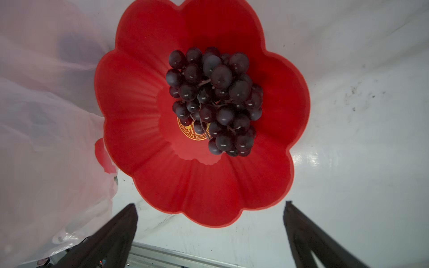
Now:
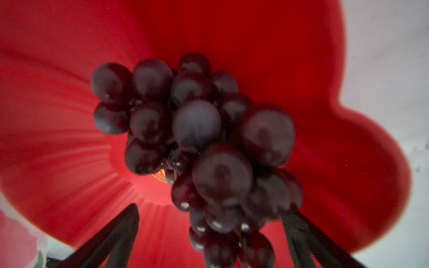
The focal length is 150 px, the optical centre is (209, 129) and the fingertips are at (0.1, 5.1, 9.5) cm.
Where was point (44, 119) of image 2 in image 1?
[132, 93]
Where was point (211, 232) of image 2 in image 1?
[218, 129]
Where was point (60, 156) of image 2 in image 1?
[134, 117]
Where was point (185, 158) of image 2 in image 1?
[207, 95]
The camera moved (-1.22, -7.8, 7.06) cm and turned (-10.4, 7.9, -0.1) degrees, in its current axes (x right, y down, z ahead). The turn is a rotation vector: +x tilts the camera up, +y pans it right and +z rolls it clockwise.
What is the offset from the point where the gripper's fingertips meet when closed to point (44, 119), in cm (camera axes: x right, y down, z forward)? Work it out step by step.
Match in image 1: (132, 93)
Lens distortion: small, but non-square pixels can throw off triangulation
Estimated depth ≈ 11.3 cm
Right of the camera ≈ -12.5 cm
Down from the camera ≈ -0.6 cm
Offset = (right, down, depth) − fingertips = (-12.5, -0.6, 11.3) − (0.1, 5.1, 9.5) = (-12.6, -5.7, 1.8) cm
Between the fingers? no
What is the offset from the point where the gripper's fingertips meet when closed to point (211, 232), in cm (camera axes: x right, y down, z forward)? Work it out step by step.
Match in image 1: (218, 129)
Lens distortion: small
Corrected for the turn = (218, 129) rotated by (10.4, -7.9, 0.1) degrees = (197, 101)
Shift in y = 101 − 232 = -131 px
Pixels from centre = 101 − 129 = -28 px
Depth = (focal length × move down − pixels from centre × move ahead) / shift = (150 × (-7.8) − (-28) × 7.06) / (-131) = (-1170 − (-197.68)) / (-131) = -972.32 / (-131) = 7.4 cm
Right of the camera ≈ 0.1 cm
Down from the camera ≈ 4.8 cm
Offset = (right, down, depth) − fingertips = (0.1, 4.8, 7.4) − (0.1, 5.1, 9.5) = (0.0, -0.3, -2.1) cm
Between the fingers? maybe
